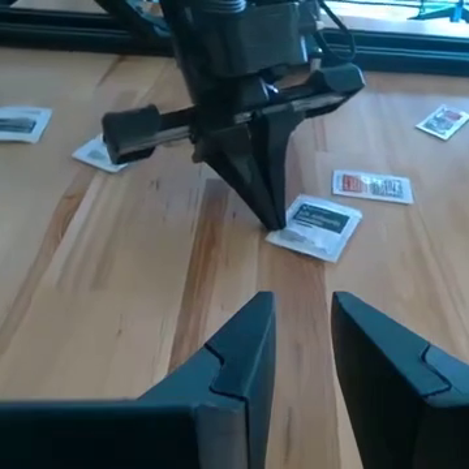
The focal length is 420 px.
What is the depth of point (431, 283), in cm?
27.3
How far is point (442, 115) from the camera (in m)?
0.428
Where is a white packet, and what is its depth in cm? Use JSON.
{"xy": [322, 222], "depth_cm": 30.6}
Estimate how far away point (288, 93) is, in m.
0.290
